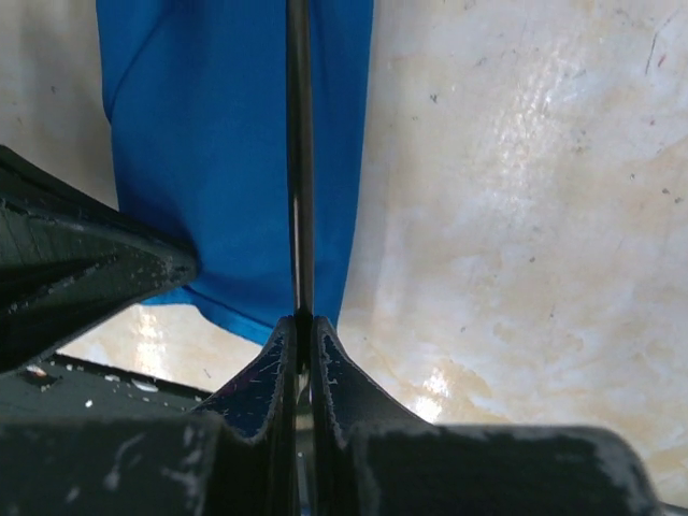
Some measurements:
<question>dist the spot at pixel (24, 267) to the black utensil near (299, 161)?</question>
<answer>3.6 inches</answer>
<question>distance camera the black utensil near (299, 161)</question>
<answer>5.5 inches</answer>
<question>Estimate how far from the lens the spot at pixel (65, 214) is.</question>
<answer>5.3 inches</answer>
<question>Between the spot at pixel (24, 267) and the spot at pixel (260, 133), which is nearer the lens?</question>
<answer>the spot at pixel (24, 267)</answer>
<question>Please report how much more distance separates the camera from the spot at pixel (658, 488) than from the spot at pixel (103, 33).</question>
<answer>2.7 inches</answer>
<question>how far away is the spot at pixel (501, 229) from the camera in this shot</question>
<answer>6.9 inches</answer>
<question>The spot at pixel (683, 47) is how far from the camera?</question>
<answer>5.7 inches</answer>
